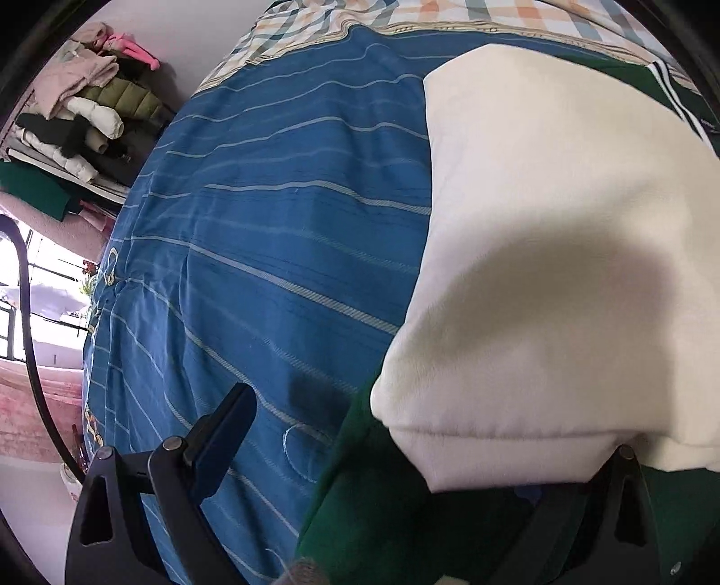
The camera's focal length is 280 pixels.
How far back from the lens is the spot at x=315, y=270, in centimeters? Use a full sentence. The spot at x=315, y=270 lies at roughly 15.0 centimeters from the camera.
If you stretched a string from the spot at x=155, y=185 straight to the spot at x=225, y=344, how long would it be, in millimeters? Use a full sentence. The distance of the spot at x=155, y=185 from the spot at x=225, y=344 is about 287 millimeters.
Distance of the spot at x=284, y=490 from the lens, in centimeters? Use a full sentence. The spot at x=284, y=490 sits 12.0 centimeters from the camera.
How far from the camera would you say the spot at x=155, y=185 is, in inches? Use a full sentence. The spot at x=155, y=185 sits 10.6 inches from the camera.
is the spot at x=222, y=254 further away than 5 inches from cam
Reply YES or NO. YES
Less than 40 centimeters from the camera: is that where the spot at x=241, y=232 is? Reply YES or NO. YES
